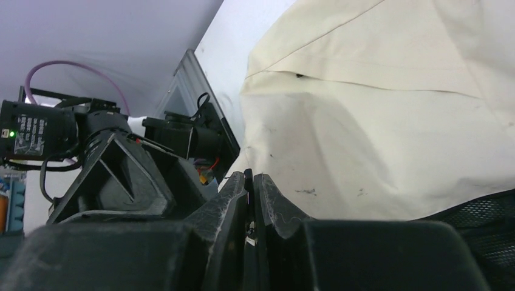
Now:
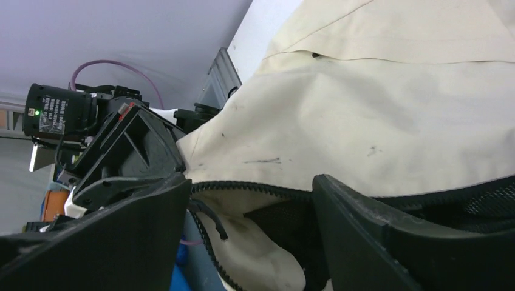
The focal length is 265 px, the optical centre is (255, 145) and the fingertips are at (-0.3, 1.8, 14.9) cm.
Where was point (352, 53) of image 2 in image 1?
[334, 74]
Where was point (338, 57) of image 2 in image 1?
[321, 78]
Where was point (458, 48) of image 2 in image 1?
[425, 77]
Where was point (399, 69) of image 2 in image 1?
[376, 94]
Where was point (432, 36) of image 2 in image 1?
[403, 63]
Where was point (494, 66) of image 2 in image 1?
[454, 98]
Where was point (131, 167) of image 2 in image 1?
[112, 197]
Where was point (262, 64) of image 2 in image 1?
[248, 81]
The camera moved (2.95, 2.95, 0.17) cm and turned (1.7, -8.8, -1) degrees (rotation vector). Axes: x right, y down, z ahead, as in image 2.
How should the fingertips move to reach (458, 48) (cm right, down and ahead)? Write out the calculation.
Match in image 1: (425, 77)
Lens distortion: small
Corrected for the turn = (425, 77) rotated by (-1.7, 8.8, 1) degrees = (489, 81)
Disparity in y = 81 - 48 = 33 px
Pixels from centre = 81 - 145 = -64 px
Depth = (focal length * move down - pixels from centre * move ahead) / disparity = (265 * 2.95 - (-64) * 0.17) / 33 = (781.75 - (-10.88)) / 33 = 792.63 / 33 = 24.0 cm
Right of the camera: about 18.7 cm
Down from the camera: about -9.0 cm
From the fingertips = (right, down, depth) - fingertips = (18.7, -9.0, 24.0) - (-0.3, 1.8, 14.9) = (19.0, -10.8, 9.1) cm
Between the fingers? no
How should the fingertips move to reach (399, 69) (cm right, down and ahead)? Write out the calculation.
Match in image 1: (376, 94)
Lens distortion: small
Corrected for the turn = (376, 94) rotated by (-1.7, 8.8, 1) degrees = (429, 101)
Disparity in y = 101 - 69 = 32 px
Pixels from centre = 101 - 145 = -44 px
Depth = (focal length * move down - pixels from centre * move ahead) / disparity = (265 * 2.95 - (-44) * 0.17) / 32 = (781.75 - (-7.48)) / 32 = 789.23 / 32 = 24.7 cm
Right of the camera: about 13.6 cm
Down from the camera: about -7.2 cm
From the fingertips = (right, down, depth) - fingertips = (13.6, -7.2, 24.7) - (-0.3, 1.8, 14.9) = (13.9, -9.0, 9.8) cm
Between the fingers? no
